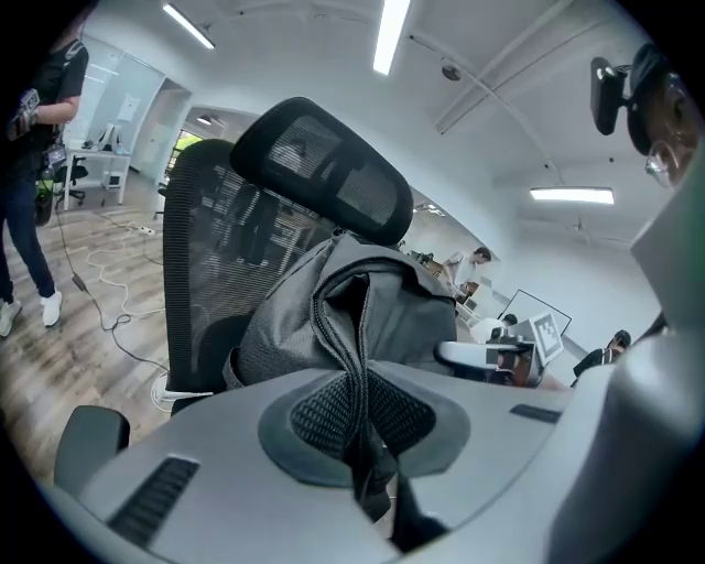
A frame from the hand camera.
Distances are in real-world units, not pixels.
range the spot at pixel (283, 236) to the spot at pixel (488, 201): 418.0 cm.
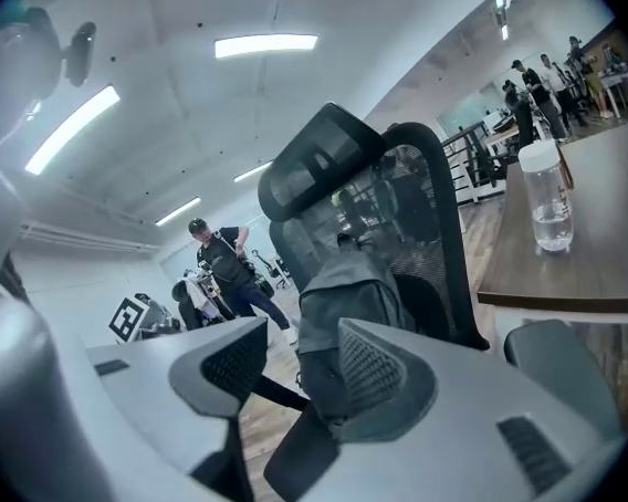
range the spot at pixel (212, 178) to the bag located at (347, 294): 504.6 cm.
